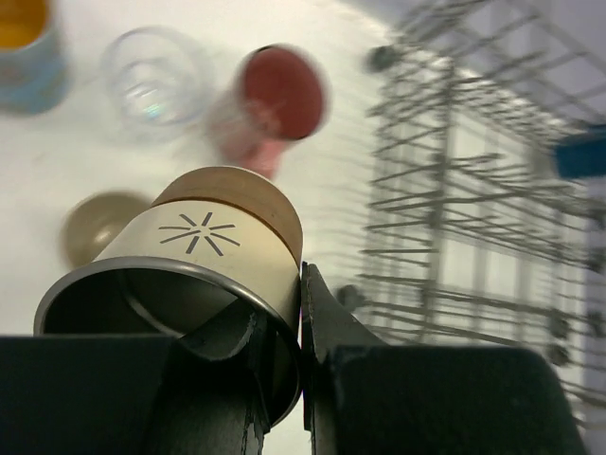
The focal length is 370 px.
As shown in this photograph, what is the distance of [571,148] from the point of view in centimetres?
61.4

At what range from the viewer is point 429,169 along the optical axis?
568 millimetres

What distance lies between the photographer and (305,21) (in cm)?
48.6

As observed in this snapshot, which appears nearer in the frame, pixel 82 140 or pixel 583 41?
pixel 82 140

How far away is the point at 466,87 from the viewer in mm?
630

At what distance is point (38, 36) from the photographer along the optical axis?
0.252 meters

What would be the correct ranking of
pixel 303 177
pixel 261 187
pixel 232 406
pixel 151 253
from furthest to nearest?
pixel 303 177 → pixel 261 187 → pixel 151 253 → pixel 232 406

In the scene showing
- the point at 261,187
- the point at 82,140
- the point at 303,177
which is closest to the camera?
the point at 261,187

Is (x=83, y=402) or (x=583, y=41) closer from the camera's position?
(x=83, y=402)

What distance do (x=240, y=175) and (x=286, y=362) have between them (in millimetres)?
79

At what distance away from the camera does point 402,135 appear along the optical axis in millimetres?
550

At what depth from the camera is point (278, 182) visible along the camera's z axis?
45.1 centimetres

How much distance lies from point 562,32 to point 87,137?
645mm

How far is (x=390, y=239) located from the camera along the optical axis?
0.521m

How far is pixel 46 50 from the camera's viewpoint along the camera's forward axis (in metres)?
0.264

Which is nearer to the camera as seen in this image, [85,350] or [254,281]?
[85,350]

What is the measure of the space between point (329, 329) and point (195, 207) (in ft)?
0.223

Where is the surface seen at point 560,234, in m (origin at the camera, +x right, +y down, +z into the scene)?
(0.482, 0.008, 0.700)

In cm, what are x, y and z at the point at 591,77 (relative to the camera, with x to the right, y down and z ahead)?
(48.6, -26.3, 62.8)

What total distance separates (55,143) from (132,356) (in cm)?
39.3

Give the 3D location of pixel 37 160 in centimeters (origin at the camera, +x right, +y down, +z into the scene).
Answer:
(-25.2, -6.5, 33.8)

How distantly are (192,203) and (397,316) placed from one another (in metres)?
0.433

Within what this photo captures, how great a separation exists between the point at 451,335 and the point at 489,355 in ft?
1.885
